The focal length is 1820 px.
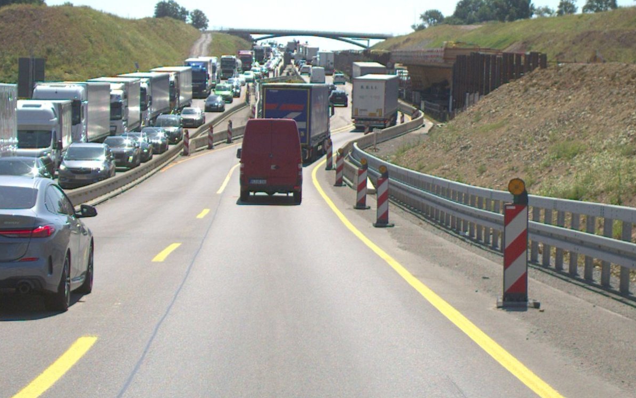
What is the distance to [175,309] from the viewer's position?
19.4 meters

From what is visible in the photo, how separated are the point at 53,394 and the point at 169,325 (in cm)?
570

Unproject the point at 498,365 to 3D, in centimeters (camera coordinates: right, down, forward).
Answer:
(146, 134, 1476)

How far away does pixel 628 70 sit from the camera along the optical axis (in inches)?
3061

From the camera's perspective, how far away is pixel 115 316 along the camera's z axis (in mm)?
18508

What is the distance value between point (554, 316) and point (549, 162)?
155 ft

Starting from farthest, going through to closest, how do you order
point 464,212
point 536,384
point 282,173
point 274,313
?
point 282,173
point 464,212
point 274,313
point 536,384

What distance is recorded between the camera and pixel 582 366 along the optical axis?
1492 centimetres

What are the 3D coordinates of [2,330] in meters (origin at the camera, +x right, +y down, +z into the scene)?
(-2.93, 1.21, 16.86)

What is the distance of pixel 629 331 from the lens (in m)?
18.5

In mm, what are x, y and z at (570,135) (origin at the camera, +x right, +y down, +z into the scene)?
(9653, -2425, 69907)

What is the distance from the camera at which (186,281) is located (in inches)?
943

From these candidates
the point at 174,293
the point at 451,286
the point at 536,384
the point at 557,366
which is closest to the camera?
the point at 536,384

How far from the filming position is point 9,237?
689 inches

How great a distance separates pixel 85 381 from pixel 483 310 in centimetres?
830

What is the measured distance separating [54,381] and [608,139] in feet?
168

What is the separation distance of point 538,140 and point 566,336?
57.2 meters

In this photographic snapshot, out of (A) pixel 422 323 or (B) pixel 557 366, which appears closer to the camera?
(B) pixel 557 366

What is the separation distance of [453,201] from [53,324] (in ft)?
96.7

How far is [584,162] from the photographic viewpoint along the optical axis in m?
60.5

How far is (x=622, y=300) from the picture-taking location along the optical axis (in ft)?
75.4

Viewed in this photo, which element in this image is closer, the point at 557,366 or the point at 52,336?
the point at 557,366

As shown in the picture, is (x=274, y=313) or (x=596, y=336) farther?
(x=274, y=313)
